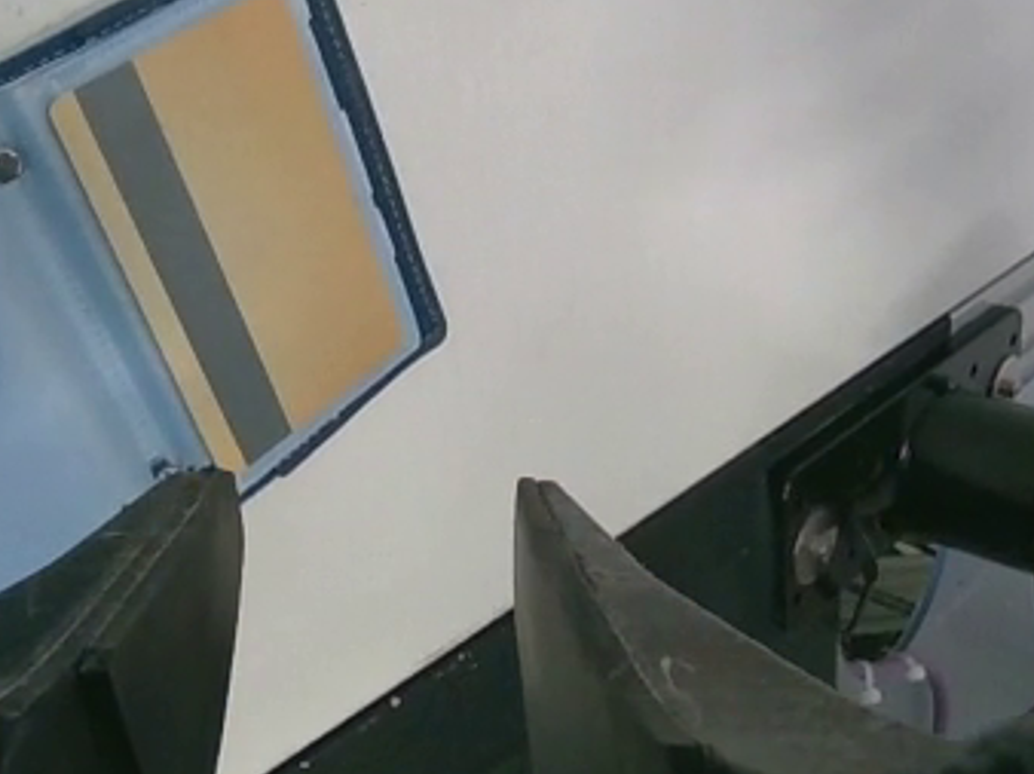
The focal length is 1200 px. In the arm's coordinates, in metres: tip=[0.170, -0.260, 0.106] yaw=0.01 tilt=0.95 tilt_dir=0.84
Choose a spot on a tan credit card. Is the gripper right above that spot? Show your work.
Tan credit card: pixel (206, 148)
Going straight down, the gripper lands at: (39, 355)
Error right in the picture ~ 0.035 m
Error up in the picture ~ 0.035 m
Picture right, in the arm's axes = (cos(yaw), sin(yaw)) = (cos(0.01), sin(0.01)) = (1.000, 0.010)
Picture up, in the arm's axes = (-sin(yaw), cos(yaw)) = (-0.010, 1.000)
Move = error right * picture right + error up * picture up = 0.035 * (1.000, 0.010) + 0.035 * (-0.010, 1.000) = (0.035, 0.035) m
Target = tip + move = (0.170, -0.260) + (0.035, 0.035) = (0.205, -0.225) m
Length of the move = sqrt(0.035**2 + 0.035**2) = 0.049 m
Lined up (within 0.02 m)? 0.049 >= 0.02, so no
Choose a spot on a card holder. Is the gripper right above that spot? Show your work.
Card holder: pixel (120, 264)
Going straight down, the gripper lands at: (39, 355)
Error right in the picture ~ 0.017 m
Error up in the picture ~ 0.015 m
Picture right, in the arm's axes = (cos(yaw), sin(yaw)) = (cos(0.01), sin(0.01)) = (1.000, 0.010)
Picture up, in the arm's axes = (-sin(yaw), cos(yaw)) = (-0.010, 1.000)
Move = error right * picture right + error up * picture up = 0.017 * (1.000, 0.010) + 0.015 * (-0.010, 1.000) = (0.017, 0.015) m
Target = tip + move = (0.170, -0.260) + (0.017, 0.015) = (0.187, -0.245) m
Length of the move = sqrt(0.017**2 + 0.015**2) = 0.023 m
Lined up (within 0.02 m)? 0.023 >= 0.02, so no
